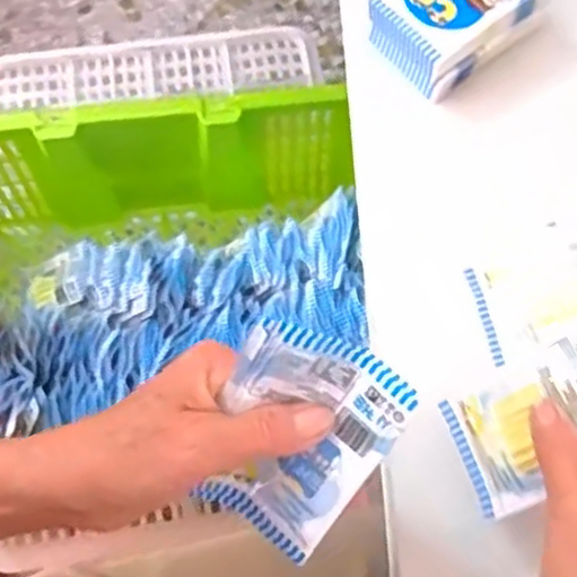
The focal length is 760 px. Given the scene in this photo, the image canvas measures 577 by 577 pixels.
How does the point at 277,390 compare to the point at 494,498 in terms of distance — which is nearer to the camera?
the point at 277,390

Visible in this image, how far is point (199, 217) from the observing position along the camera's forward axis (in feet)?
2.86

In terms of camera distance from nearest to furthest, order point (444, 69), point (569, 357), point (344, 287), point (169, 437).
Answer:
point (169, 437)
point (569, 357)
point (444, 69)
point (344, 287)

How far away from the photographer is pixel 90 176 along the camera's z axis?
31.33 inches

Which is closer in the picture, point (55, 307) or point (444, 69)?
point (444, 69)

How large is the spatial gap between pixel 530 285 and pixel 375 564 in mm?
226

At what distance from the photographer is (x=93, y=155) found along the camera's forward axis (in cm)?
76.1

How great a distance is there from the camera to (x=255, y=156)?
80.3cm

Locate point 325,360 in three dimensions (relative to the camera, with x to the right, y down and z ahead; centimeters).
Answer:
(1.6, 3.0, 31.8)

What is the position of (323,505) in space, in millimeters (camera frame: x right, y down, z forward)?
(15, 95, 338)

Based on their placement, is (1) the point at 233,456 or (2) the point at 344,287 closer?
(1) the point at 233,456

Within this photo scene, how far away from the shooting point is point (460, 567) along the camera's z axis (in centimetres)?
42.0

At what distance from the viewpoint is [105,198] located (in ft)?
2.75

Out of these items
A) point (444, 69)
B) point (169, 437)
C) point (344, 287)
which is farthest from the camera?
point (344, 287)

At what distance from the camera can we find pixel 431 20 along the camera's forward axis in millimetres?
477

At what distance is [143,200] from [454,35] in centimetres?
46.5

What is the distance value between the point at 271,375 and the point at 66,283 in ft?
1.64

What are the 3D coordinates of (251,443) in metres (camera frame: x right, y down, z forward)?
(-0.015, 0.064, 0.322)

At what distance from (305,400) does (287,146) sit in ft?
1.64

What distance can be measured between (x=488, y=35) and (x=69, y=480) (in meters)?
0.37

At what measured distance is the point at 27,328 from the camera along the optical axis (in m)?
0.73

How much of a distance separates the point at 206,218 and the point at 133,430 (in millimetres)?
572

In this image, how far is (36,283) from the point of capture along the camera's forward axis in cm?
82.1
